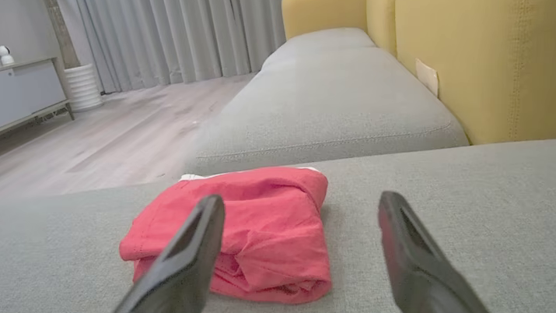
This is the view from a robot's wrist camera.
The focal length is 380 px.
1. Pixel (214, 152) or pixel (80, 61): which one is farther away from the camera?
Pixel (80, 61)
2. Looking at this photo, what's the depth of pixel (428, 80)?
About 3.3 feet
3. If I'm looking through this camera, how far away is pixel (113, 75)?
About 13.8 feet
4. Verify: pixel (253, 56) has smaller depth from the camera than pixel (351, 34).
No
